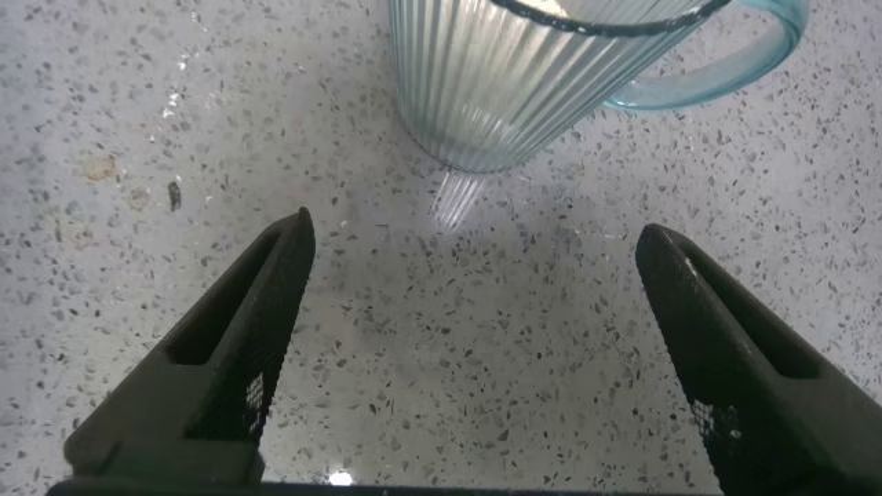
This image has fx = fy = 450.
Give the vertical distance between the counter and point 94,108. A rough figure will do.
0 cm
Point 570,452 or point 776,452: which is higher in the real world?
point 776,452
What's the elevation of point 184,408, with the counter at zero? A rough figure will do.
10 cm
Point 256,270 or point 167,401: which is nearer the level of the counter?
point 256,270
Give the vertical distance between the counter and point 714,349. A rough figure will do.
10 cm
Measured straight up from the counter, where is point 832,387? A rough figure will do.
11 cm
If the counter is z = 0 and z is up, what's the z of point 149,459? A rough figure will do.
11 cm
